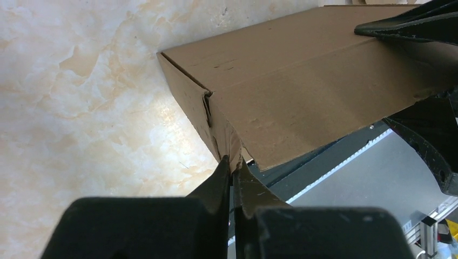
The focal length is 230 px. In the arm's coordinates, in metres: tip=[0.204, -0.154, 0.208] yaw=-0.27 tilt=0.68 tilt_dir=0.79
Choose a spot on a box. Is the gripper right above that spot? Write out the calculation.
Box: pixel (282, 83)
Spot straight below the gripper: (218, 144)
Error right in the picture ≈ 0.037 m
Error up in the picture ≈ 0.047 m
Picture right, in the arm's axes = (cos(yaw), sin(yaw)) = (cos(-0.27), sin(-0.27)) = (0.964, -0.267)
Picture up, in the arm's axes = (-sin(yaw), cos(yaw)) = (0.267, 0.964)
Move = error right × picture right + error up × picture up = 0.037 × (0.964, -0.267) + 0.047 × (0.267, 0.964) = (0.048, 0.035) m
New position = tip + move = (0.204, -0.154) + (0.048, 0.035) = (0.252, -0.119) m
Distance to move = √(0.048² + 0.035²) = 0.059 m
Lined up (within 0.02 m)? 0.059 ≥ 0.02, so no
